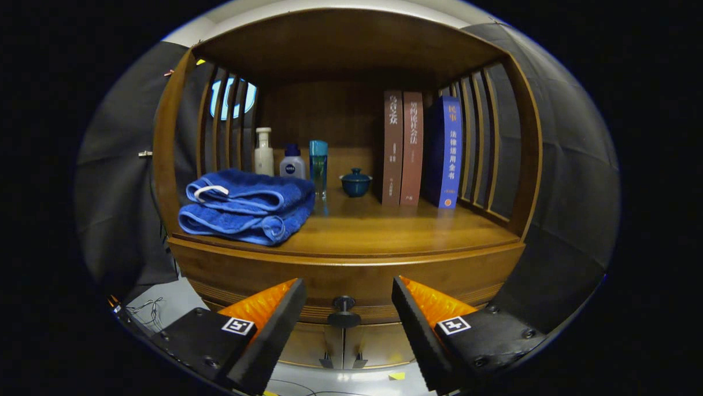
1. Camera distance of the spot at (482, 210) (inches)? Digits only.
12.6
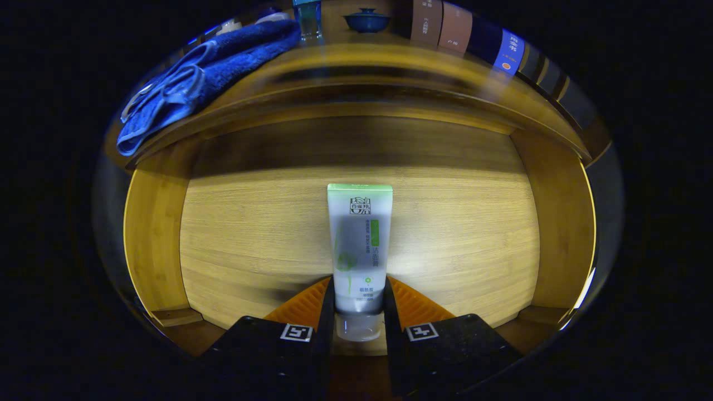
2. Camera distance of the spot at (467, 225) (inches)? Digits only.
6.1
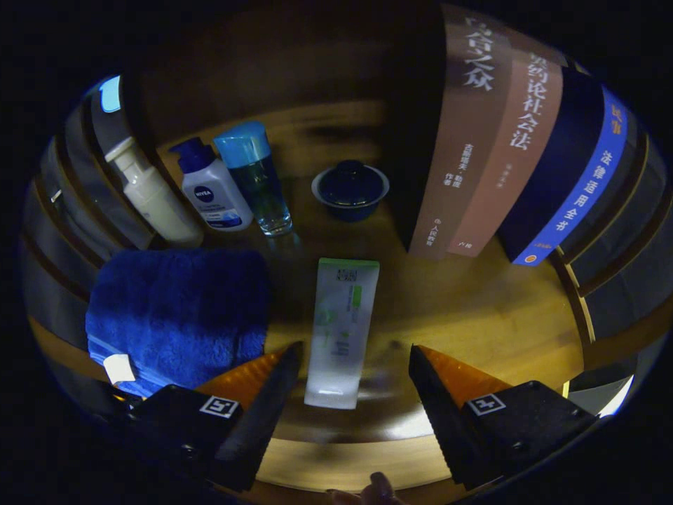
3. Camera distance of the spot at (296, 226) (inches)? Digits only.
7.6
